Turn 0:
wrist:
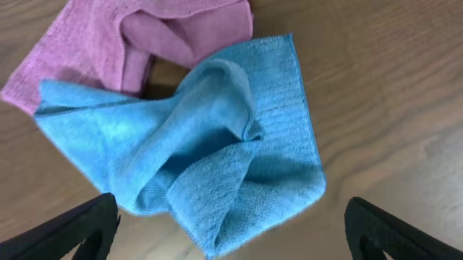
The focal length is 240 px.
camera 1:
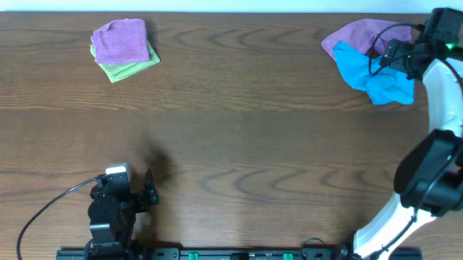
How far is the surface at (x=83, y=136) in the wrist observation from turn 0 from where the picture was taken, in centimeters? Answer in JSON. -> {"result_cm": 21.7}
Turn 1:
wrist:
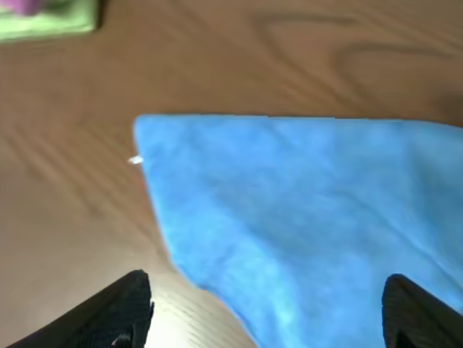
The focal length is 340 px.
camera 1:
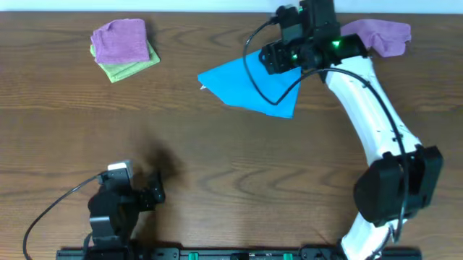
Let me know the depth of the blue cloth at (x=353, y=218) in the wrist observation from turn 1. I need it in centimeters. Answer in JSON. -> {"result_cm": 27.2}
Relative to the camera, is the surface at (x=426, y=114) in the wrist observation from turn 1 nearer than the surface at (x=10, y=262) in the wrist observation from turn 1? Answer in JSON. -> {"result": true}
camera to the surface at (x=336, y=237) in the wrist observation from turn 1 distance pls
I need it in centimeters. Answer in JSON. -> {"result_cm": 27.3}
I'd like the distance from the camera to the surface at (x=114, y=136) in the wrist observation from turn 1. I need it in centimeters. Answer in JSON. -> {"result_cm": 35.3}
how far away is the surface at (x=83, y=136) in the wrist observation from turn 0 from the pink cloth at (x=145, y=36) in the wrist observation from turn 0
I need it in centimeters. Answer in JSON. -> {"result_cm": 10.9}
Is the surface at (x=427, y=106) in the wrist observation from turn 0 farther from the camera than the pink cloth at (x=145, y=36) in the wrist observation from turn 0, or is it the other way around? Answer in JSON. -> {"result": "surface at (x=427, y=106) in the wrist observation from turn 0"}
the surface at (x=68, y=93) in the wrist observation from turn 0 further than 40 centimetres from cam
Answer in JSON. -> {"result": false}
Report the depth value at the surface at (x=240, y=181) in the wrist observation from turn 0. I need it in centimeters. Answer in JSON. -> {"result_cm": 19.2}
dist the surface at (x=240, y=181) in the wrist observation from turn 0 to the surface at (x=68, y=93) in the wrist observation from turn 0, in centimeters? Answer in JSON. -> {"result_cm": 17.4}
